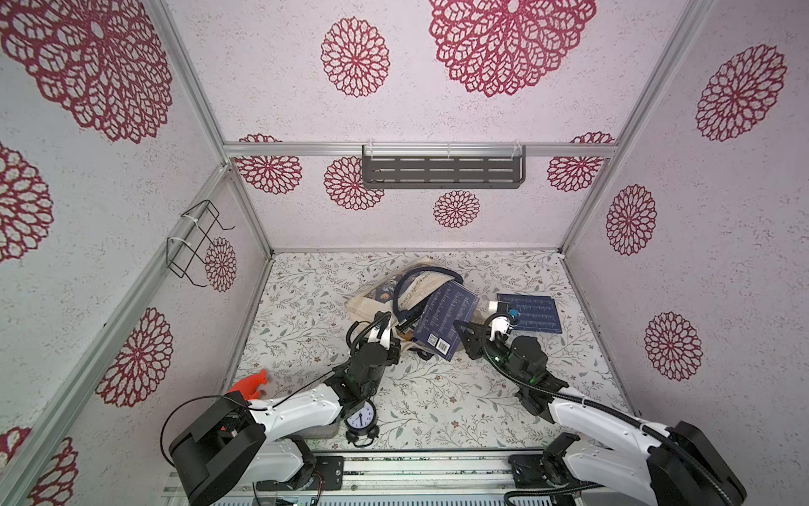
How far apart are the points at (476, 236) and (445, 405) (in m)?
0.65
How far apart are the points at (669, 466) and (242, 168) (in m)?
1.21
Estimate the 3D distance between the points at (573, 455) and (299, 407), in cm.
54.1
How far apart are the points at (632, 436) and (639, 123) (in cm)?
84.3
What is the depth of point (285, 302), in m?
1.08
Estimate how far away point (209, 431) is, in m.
0.44
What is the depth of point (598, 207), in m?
1.08
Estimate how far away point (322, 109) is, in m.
0.87
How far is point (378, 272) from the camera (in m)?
1.17
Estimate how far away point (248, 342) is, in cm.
98.4
